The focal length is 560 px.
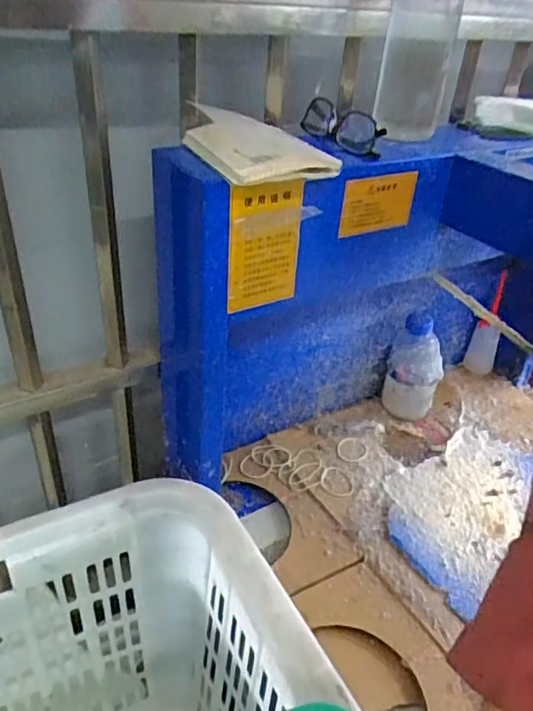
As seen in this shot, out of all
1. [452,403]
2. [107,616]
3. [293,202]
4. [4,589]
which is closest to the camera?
[293,202]

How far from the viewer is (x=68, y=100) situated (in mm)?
545

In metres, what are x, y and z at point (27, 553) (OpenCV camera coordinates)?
(-0.248, 0.205, 0.584)

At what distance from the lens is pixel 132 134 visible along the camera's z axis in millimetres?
669

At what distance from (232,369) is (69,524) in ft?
0.92

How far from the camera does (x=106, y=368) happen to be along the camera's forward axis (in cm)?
67.7

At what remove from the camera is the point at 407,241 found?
653mm

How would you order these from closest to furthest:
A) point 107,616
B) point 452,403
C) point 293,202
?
1. point 293,202
2. point 107,616
3. point 452,403

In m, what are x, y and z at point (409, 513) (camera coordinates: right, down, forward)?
(0.192, 0.212, 0.759)

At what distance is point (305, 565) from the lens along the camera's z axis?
2.258 feet

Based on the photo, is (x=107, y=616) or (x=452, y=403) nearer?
(x=107, y=616)

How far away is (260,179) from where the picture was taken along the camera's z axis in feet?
1.56

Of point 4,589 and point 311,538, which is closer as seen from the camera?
point 4,589

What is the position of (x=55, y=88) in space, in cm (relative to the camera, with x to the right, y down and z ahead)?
(-20.3, -25.7, 54.2)

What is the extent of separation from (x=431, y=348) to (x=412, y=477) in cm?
20.1

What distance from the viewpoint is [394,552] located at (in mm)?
713

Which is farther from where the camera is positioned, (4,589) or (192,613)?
(192,613)

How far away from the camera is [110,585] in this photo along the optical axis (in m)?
0.66

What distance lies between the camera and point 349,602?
65.3 centimetres

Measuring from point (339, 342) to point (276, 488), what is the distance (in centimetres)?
23.7

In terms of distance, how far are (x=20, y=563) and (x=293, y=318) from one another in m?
0.44

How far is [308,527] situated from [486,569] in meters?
0.23

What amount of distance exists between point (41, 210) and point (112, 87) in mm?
158
